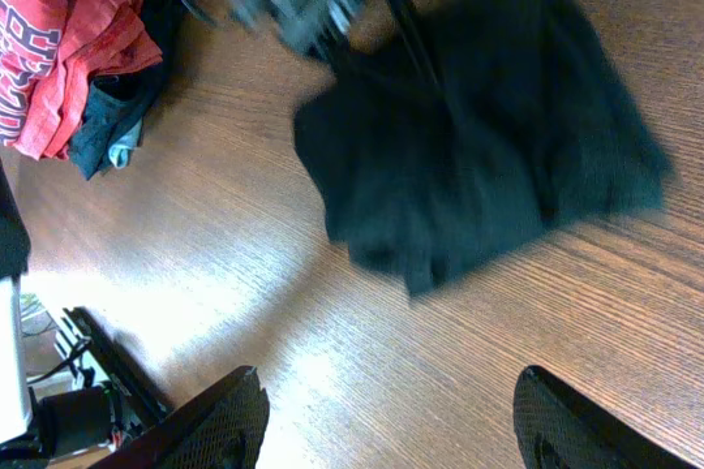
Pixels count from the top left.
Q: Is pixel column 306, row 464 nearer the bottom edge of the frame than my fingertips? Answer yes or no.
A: yes
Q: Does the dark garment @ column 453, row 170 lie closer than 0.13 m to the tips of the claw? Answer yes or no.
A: no
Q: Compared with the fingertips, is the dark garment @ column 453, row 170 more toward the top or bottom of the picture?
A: top
